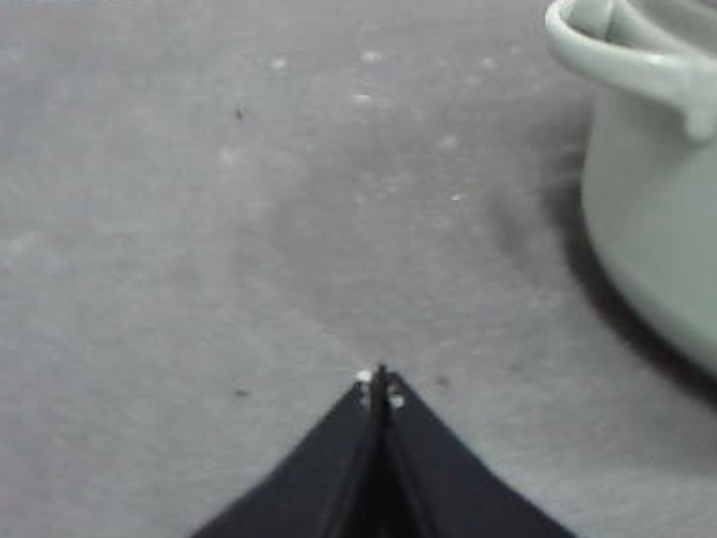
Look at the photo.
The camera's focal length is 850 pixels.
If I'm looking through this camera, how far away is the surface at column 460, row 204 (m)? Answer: It's roughly 0.414 meters from the lens.
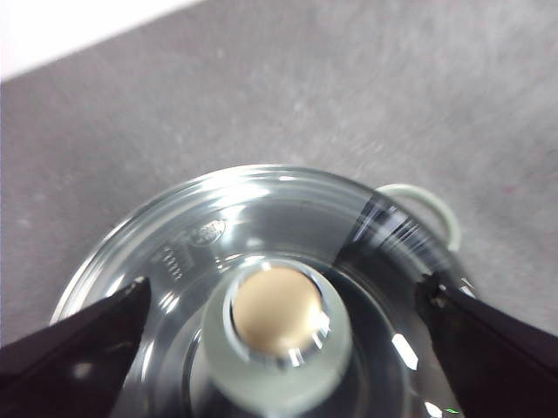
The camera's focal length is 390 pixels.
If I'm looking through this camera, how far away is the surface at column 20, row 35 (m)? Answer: It's roughly 0.498 meters from the lens.
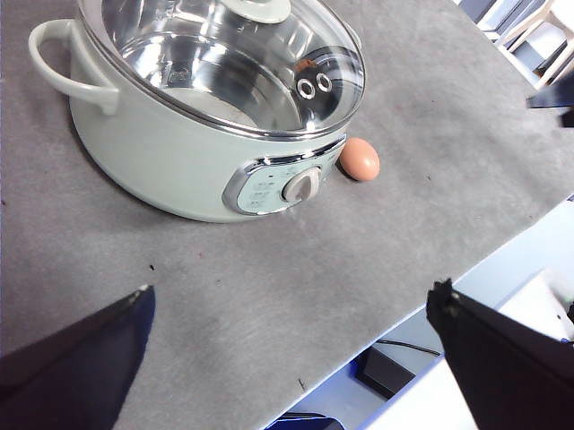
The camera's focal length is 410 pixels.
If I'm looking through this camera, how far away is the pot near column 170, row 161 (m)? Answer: It's roughly 0.298 meters from the lens.
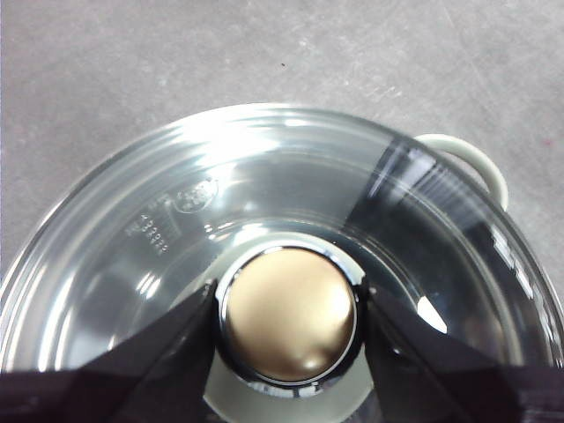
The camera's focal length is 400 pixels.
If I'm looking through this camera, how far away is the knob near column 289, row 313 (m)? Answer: It's roughly 0.107 meters from the lens.
